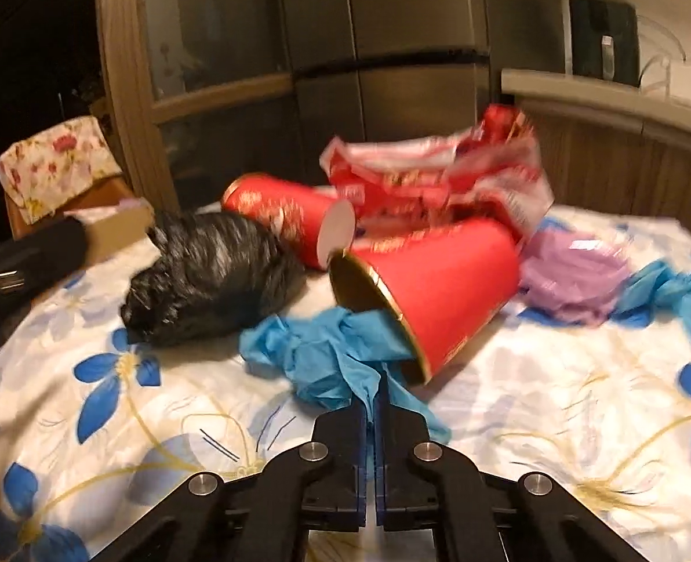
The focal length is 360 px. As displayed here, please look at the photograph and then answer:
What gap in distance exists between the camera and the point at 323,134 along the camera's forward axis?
1091 millimetres

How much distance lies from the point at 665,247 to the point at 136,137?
4.065 ft

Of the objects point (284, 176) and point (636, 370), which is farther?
point (284, 176)

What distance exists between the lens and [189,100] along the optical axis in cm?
94.7

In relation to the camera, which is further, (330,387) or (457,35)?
(457,35)

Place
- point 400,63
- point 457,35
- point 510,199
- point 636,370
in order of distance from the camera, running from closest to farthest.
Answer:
1. point 636,370
2. point 510,199
3. point 457,35
4. point 400,63

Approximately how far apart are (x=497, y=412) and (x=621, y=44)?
110.5 centimetres

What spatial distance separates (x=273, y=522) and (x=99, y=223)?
1007 mm

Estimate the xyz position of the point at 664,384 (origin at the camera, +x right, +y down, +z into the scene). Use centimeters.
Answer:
(16.7, 5.3, 12.2)

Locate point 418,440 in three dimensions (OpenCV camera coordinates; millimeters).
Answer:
(19, 43, 87)

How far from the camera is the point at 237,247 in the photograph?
0.186m

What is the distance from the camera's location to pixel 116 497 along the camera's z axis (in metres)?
0.111

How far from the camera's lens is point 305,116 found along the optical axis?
1125 millimetres

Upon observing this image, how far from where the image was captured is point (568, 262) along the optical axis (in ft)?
0.584

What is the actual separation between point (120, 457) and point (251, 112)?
1.222 meters

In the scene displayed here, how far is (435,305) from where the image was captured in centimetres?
14.4

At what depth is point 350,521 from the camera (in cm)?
6.6

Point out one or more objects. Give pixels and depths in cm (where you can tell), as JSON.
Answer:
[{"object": "red wrapper", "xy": [431, 171]}, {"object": "flowered tabletop", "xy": [576, 449], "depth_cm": 11.3}, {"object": "red paper cup", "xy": [431, 293], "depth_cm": 14.5}, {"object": "crumpled black bag", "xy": [211, 284], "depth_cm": 17.3}, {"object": "purple wad", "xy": [570, 275], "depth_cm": 17.4}]
